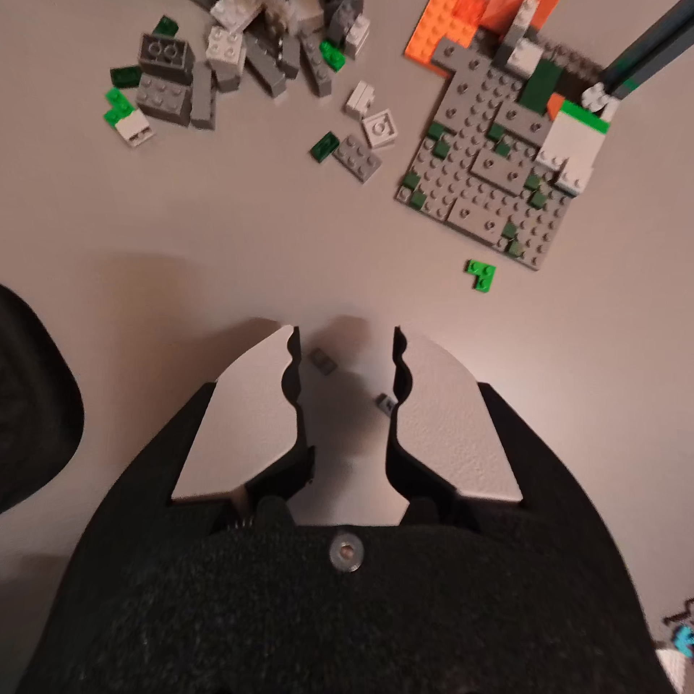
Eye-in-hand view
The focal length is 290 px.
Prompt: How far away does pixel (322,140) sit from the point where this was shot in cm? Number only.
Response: 16.7

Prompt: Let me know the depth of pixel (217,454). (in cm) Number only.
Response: 7.0

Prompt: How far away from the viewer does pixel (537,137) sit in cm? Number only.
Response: 17.1

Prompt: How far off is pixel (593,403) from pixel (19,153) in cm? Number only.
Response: 36.2

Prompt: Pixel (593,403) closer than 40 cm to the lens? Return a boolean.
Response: True

